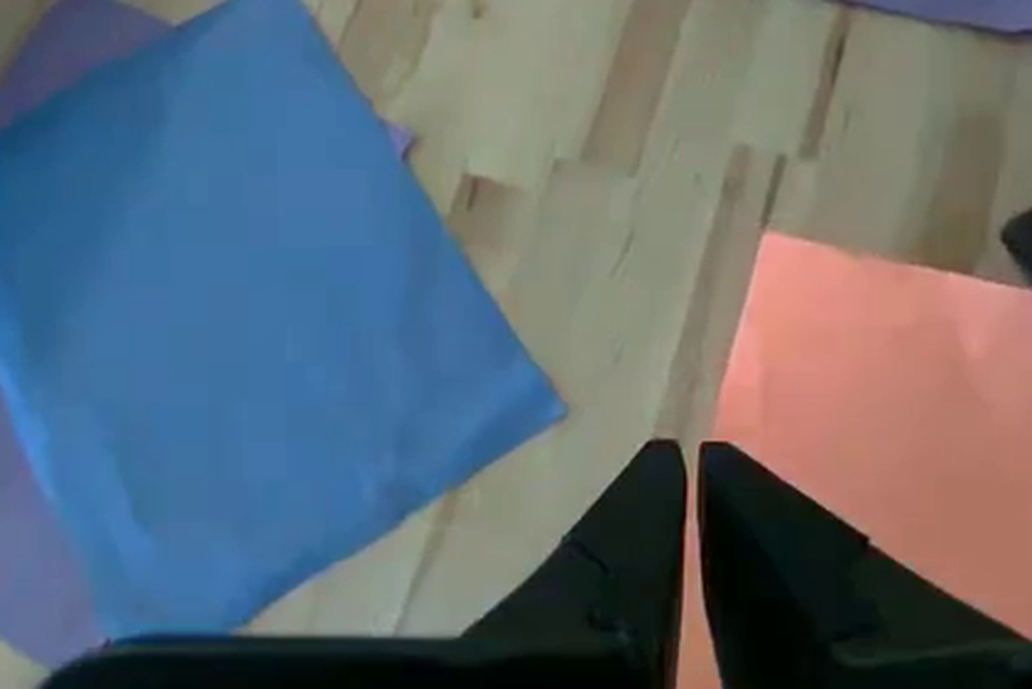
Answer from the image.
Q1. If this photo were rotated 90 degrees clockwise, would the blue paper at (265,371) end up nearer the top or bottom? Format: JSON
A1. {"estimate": "top"}

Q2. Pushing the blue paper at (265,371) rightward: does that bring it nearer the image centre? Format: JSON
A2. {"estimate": "yes"}

